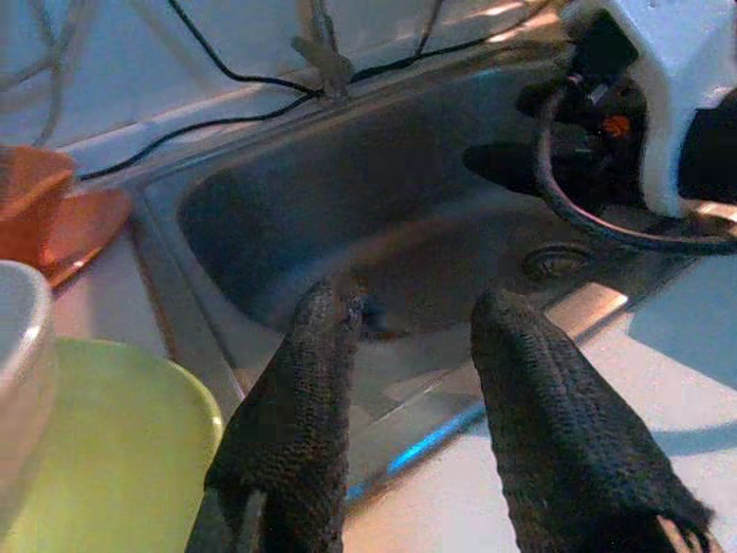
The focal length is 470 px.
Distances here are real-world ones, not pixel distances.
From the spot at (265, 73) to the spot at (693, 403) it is 472 mm.
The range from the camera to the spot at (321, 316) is 82 mm.
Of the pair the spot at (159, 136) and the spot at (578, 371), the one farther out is the spot at (159, 136).
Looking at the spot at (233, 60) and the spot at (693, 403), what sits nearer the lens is the spot at (693, 403).
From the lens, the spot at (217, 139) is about 487 mm away.
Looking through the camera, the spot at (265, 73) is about 487 mm away.
